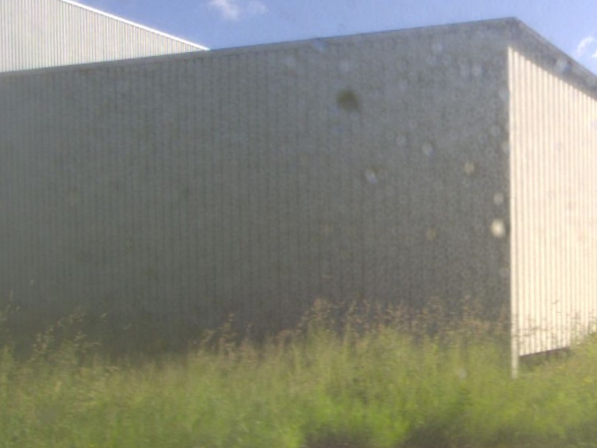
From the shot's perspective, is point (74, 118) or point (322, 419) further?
point (74, 118)

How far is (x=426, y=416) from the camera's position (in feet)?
20.7

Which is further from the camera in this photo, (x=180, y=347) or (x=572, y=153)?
(x=572, y=153)

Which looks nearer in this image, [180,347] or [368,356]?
[368,356]

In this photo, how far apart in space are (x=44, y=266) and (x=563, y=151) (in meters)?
9.42

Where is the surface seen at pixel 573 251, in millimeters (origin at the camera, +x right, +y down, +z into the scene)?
(3857, 351, 10515)

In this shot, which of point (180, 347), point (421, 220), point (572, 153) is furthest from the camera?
point (572, 153)

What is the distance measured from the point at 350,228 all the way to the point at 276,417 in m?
5.21

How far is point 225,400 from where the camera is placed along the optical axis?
218 inches

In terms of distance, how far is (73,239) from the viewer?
14414 mm

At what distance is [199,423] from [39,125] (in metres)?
10.9

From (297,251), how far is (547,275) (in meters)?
3.51

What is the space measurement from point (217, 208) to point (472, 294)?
445 cm

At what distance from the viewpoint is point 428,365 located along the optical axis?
22.5ft

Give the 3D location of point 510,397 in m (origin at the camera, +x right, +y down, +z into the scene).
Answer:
(1.94, 1.53, 6.87)

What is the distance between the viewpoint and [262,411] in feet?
18.8

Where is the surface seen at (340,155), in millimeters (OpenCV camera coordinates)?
(592, -882, 10726)

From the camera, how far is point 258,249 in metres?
11.6

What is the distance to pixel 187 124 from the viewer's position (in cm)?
1266

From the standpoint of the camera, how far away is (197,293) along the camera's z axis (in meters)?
12.3

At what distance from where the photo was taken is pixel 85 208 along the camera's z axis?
14.2 m

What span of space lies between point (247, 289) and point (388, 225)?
2.57m

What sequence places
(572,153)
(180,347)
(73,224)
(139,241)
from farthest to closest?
(73,224), (139,241), (572,153), (180,347)
